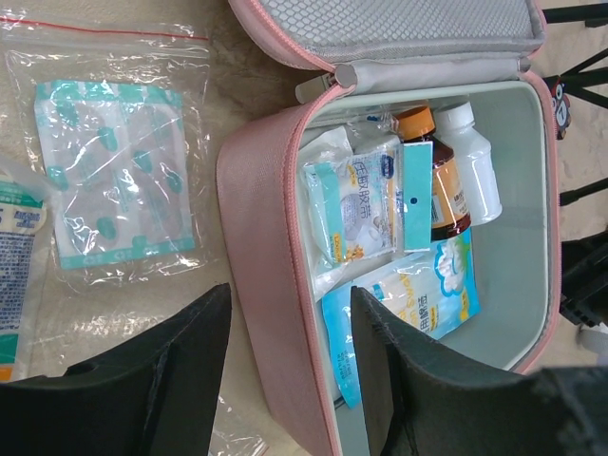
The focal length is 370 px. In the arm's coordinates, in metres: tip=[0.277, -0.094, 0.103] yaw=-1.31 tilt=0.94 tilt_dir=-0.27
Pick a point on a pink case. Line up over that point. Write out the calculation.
Pink case: at (258, 157)
Spot straight below the gripper: (208, 263)
Offset right in the picture ≈ 0.004 m
Offset up in the picture ≈ 0.057 m
Picture right, in the arm's axes = (cos(yaw), sin(yaw)) = (cos(-1.31), sin(-1.31)) = (0.258, -0.966)
Picture up, in the arm's axes = (-sin(yaw), cos(yaw)) = (0.966, 0.258)
Move = offset right × picture right + offset up × picture up = 0.004 × (0.258, -0.966) + 0.057 × (0.966, 0.258) = (0.056, 0.011) m
New position = tip + move = (0.277, -0.094) + (0.056, 0.011) = (0.333, -0.083) m
Length of the move = √(0.056² + 0.011²) = 0.057 m
Already lined up (within 0.02 m)? 0.057 ≥ 0.02, so no
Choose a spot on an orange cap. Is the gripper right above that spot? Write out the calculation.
Orange cap: at (416, 123)
Spot straight below the gripper: (208, 263)
Offset right in the picture ≈ 0.139 m
Offset up in the picture ≈ 0.092 m
Picture right, in the arm's axes = (cos(yaw), sin(yaw)) = (cos(-1.31), sin(-1.31)) = (0.258, -0.966)
Picture up, in the arm's axes = (-sin(yaw), cos(yaw)) = (0.966, 0.258)
Move = offset right × picture right + offset up × picture up = 0.139 × (0.258, -0.966) + 0.092 × (0.966, 0.258) = (0.125, -0.111) m
New position = tip + move = (0.277, -0.094) + (0.125, -0.111) = (0.402, -0.205) m
Length of the move = √(0.125² + (-0.111)²) = 0.167 m
Lined up (within 0.02 m)? 0.167 ≥ 0.02, so no
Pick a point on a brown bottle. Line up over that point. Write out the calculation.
Brown bottle: at (450, 216)
Spot straight below the gripper: (208, 263)
Offset right in the picture ≈ 0.172 m
Offset up in the picture ≈ 0.027 m
Picture right, in the arm's axes = (cos(yaw), sin(yaw)) = (cos(-1.31), sin(-1.31)) = (0.258, -0.966)
Picture up, in the arm's axes = (-sin(yaw), cos(yaw)) = (0.966, 0.258)
Move = offset right × picture right + offset up × picture up = 0.172 × (0.258, -0.966) + 0.027 × (0.966, 0.258) = (0.070, -0.159) m
New position = tip + move = (0.277, -0.094) + (0.070, -0.159) = (0.347, -0.253) m
Length of the move = √(0.070² + (-0.159)²) = 0.174 m
Already lined up (within 0.02 m)? 0.174 ≥ 0.02, so no
